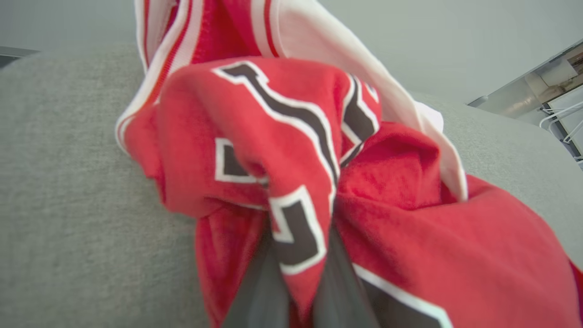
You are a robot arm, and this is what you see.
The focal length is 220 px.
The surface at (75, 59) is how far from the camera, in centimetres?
9cm.

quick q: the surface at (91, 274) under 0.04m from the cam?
No.

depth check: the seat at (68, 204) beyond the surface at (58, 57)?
No.

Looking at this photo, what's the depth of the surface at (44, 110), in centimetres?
8cm.

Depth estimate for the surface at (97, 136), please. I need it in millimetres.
76mm.

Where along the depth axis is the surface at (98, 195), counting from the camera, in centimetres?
7cm.

